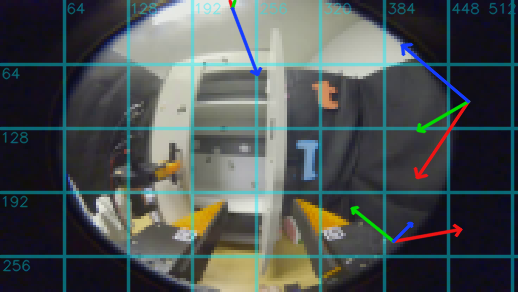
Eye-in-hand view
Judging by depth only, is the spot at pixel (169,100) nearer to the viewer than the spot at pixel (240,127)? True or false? True
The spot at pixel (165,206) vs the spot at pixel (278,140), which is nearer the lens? The closer one is the spot at pixel (278,140).
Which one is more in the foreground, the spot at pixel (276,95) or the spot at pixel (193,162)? The spot at pixel (276,95), by the look of it.
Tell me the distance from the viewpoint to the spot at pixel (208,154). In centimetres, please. Looks like 73.0 cm.
